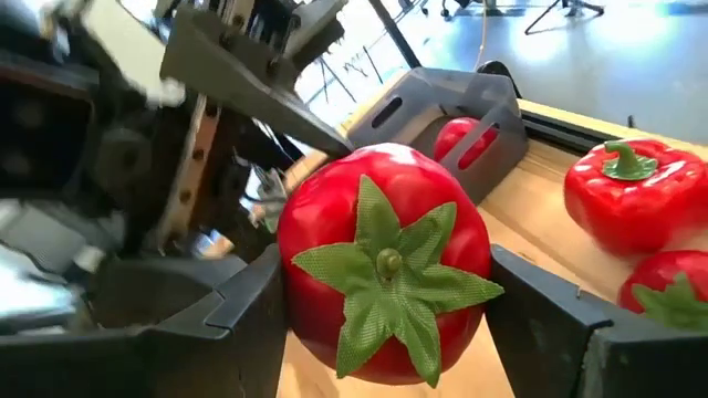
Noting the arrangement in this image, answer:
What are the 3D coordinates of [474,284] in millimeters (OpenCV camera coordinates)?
(27, 20, 86)

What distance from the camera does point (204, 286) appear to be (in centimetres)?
14.0

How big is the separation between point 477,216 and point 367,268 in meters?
0.033

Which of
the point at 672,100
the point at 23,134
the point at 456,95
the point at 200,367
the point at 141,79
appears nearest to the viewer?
the point at 200,367

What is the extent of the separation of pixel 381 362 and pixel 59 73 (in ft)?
0.459

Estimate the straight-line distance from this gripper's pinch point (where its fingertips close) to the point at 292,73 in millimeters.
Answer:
89

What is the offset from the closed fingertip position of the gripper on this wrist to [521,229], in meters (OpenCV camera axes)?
(0.142, 0.009, 0.231)

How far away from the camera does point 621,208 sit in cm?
22.4

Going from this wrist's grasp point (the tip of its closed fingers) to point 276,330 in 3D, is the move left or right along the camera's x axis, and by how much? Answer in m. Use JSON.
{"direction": "left", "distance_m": 0.030}

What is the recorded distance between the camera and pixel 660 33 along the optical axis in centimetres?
155.2

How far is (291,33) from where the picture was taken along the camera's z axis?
0.165 m

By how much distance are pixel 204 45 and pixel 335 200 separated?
3.30 inches

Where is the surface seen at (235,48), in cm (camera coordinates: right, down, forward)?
(-4.8, -5.8, 13.5)

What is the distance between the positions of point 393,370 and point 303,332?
2.4cm

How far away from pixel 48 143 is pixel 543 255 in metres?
0.333

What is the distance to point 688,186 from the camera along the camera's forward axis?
0.670 feet

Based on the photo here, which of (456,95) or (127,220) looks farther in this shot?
(456,95)

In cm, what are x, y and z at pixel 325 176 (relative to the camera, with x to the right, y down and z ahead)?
(-1.0, -0.6, 9.6)

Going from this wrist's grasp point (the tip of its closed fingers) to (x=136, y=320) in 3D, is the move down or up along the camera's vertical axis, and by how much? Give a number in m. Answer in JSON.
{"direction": "down", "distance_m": 0.031}

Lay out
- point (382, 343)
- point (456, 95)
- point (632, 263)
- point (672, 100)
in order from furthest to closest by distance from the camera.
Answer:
1. point (672, 100)
2. point (456, 95)
3. point (632, 263)
4. point (382, 343)

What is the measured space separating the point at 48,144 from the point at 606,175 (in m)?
0.298

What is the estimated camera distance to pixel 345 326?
0.266ft

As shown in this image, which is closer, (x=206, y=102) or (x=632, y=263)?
(x=206, y=102)

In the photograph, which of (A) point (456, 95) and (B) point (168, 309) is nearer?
(B) point (168, 309)

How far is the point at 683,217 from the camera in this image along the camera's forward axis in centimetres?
20.1

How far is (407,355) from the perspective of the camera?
87mm

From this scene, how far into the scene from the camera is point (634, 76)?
1.472 m
